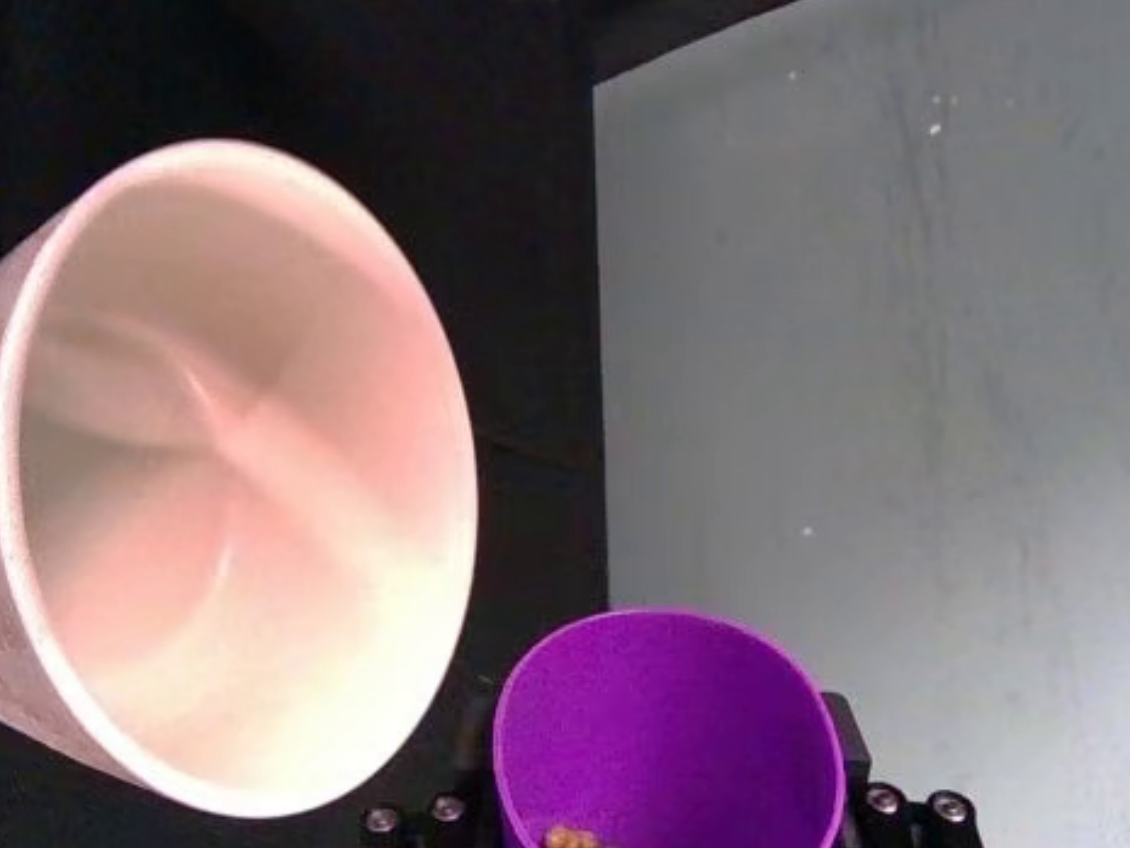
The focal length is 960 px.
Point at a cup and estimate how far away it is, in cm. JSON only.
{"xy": [161, 484], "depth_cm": 24.3}
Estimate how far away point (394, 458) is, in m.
0.256
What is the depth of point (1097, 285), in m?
0.709
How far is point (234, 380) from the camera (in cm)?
25.8
